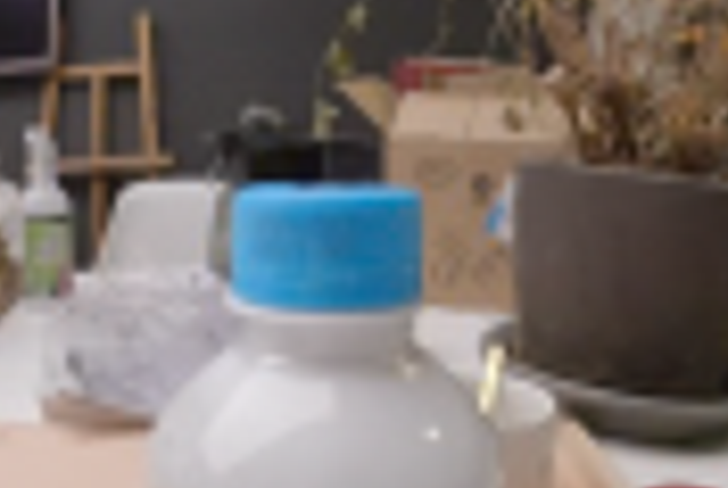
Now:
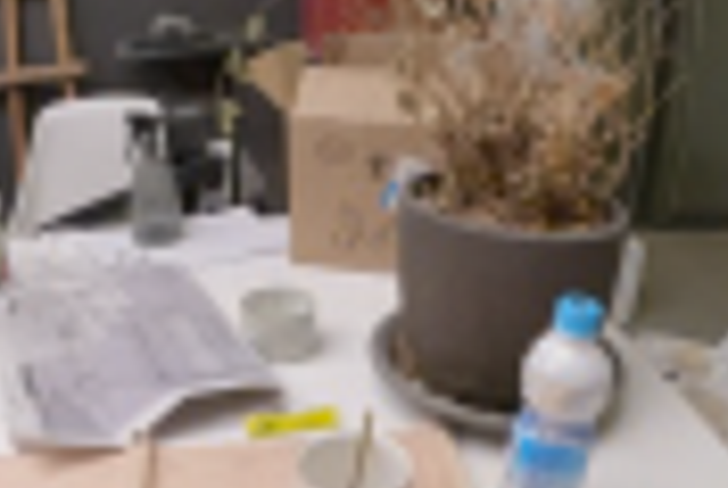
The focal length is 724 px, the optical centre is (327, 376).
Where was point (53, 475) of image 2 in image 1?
[84, 444]
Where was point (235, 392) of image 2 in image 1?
hidden
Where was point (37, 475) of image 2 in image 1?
[64, 443]
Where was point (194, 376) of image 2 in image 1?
hidden
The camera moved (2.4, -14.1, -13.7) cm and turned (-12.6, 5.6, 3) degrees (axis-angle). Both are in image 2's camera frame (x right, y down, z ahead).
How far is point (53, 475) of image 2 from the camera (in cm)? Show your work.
Match in image 1: (84, 444)
Lens distortion: too large to triangulate
Depth ≈ 61.9 cm
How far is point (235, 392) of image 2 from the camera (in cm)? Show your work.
Match in image 1: hidden, so can't triangulate
Depth ≈ 74.5 cm
